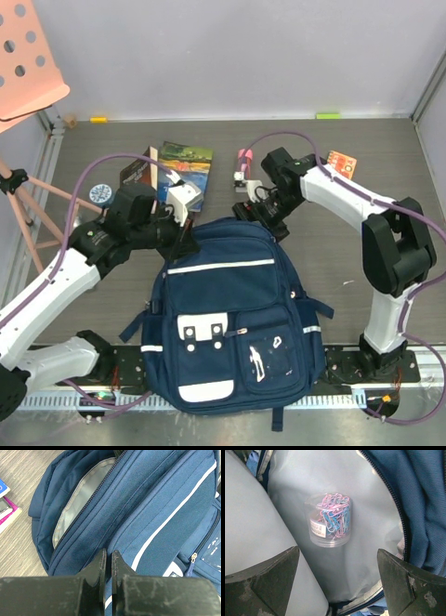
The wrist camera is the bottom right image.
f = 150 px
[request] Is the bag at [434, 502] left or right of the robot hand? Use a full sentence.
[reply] Relative to the gripper, the bag at [434, 502] is on the right.
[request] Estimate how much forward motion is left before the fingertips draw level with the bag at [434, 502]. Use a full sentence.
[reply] The remaining forward travel before the fingers are even with the bag at [434, 502] is 0.6 cm.
